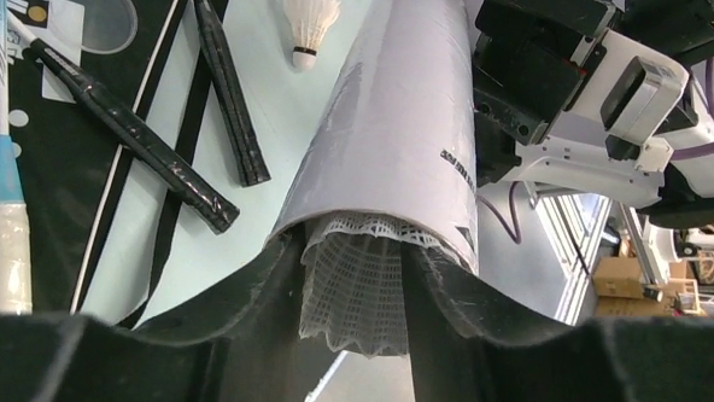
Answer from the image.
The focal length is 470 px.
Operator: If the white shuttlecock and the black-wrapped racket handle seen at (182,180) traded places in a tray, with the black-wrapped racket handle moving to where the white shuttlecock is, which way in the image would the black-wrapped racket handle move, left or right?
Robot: right
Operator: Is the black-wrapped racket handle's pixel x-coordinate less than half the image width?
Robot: yes
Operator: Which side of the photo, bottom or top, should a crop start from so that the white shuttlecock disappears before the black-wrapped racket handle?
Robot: top
